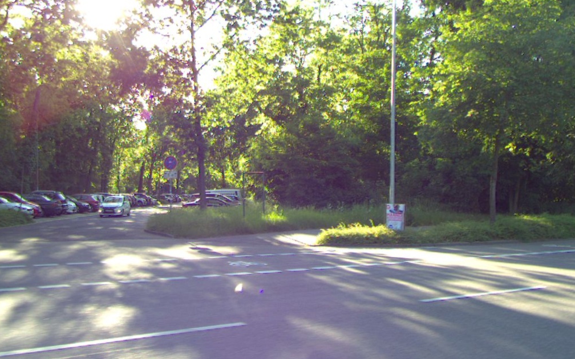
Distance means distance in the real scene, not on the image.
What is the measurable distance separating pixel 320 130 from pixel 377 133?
717cm

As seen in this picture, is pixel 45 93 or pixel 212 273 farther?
pixel 45 93

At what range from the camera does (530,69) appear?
791 inches

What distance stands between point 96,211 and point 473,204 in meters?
25.1

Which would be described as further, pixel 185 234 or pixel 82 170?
pixel 82 170

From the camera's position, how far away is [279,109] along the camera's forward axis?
43.4 metres

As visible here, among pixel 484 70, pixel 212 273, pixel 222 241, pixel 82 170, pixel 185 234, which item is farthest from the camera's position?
pixel 82 170

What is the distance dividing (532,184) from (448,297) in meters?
33.1

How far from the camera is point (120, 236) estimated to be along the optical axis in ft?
59.9

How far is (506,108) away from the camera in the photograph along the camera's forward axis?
20626 mm

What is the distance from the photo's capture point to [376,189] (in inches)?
1372

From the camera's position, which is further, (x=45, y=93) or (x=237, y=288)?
(x=45, y=93)

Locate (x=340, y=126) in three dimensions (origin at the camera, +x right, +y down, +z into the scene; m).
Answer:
(3.75, -3.77, 42.49)

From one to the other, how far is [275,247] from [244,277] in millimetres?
5964

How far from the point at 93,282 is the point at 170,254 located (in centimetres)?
445

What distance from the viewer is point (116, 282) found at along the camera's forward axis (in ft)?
27.6

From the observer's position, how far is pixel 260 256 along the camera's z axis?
12871mm

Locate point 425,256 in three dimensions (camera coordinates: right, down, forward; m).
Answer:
(3.12, 1.71, 13.62)

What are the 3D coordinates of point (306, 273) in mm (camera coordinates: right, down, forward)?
(297, 1614, 10128)

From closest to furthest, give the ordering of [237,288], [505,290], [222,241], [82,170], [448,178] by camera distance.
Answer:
[237,288] → [505,290] → [222,241] → [448,178] → [82,170]

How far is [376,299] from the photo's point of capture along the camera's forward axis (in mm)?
7714

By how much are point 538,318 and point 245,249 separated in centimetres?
847

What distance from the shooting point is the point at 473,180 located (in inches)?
1353
